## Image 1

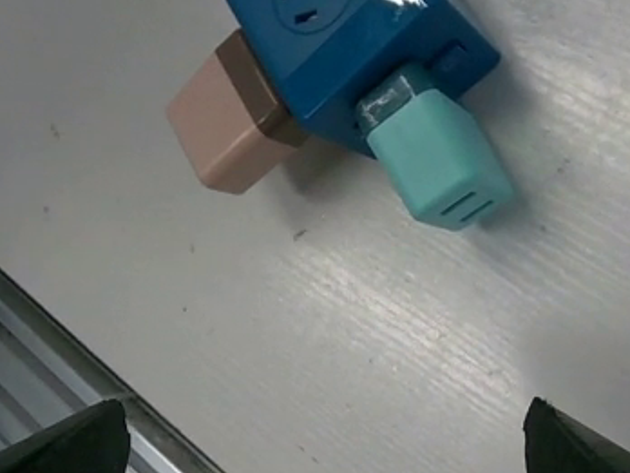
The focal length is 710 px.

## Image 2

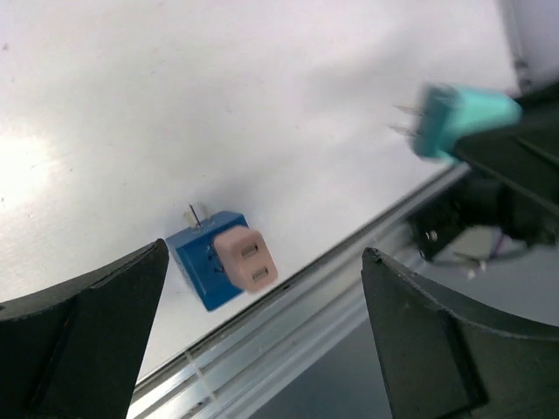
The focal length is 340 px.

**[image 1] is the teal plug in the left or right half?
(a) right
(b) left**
a

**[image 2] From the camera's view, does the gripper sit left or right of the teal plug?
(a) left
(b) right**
a

